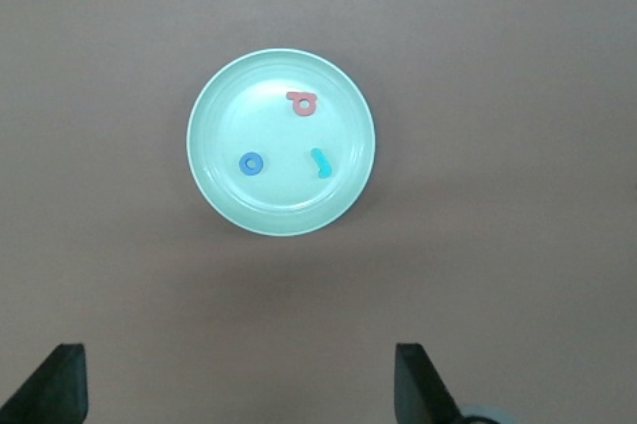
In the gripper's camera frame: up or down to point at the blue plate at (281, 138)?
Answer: up
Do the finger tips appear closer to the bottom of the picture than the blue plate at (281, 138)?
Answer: yes
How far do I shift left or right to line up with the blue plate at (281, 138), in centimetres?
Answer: right 1.6
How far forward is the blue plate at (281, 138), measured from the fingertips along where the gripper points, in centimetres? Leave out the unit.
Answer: 41.0
